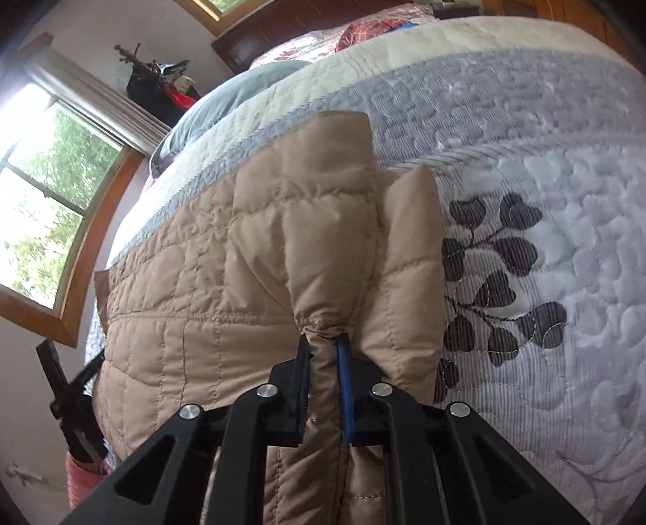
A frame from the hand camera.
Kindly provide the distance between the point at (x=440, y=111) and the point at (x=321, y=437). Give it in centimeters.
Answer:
about 21.7 cm
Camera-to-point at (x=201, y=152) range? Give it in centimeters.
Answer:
about 41.8 cm
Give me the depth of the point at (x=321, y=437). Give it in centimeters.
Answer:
about 8.4 cm
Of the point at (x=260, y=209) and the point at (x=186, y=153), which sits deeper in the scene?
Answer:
the point at (x=186, y=153)
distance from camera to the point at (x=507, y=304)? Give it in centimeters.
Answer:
about 9.1 cm
